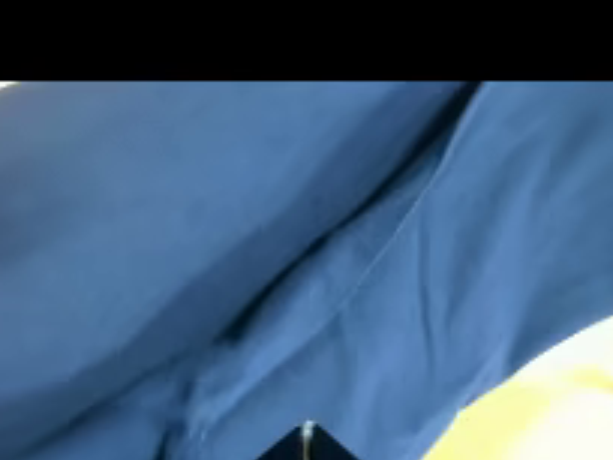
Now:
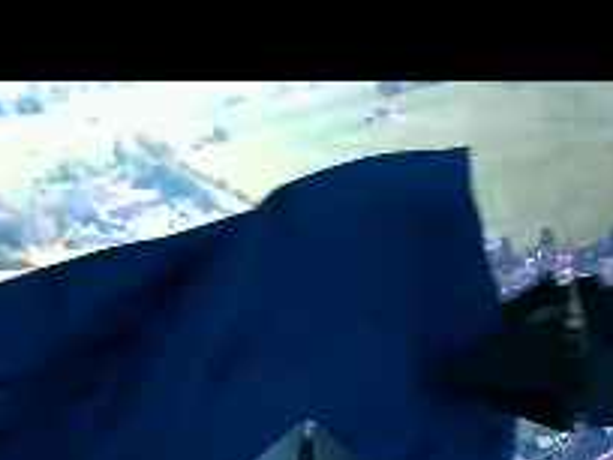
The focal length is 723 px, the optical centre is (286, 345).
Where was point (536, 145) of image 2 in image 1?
out of view
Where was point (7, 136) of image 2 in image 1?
out of view
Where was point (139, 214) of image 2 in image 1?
out of view
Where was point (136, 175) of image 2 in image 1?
out of view
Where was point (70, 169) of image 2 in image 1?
out of view
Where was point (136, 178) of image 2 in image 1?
out of view
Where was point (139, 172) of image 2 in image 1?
out of view
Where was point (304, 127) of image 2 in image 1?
out of view
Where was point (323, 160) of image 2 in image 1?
out of view
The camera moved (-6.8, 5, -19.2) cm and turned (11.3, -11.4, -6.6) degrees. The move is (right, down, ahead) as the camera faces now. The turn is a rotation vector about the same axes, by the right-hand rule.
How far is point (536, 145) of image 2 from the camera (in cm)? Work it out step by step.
In image 1: out of view, so can't triangulate
Estimated depth: about 42.7 cm
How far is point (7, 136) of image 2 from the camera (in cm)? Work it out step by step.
In image 1: out of view, so can't triangulate
Estimated depth: about 32.2 cm
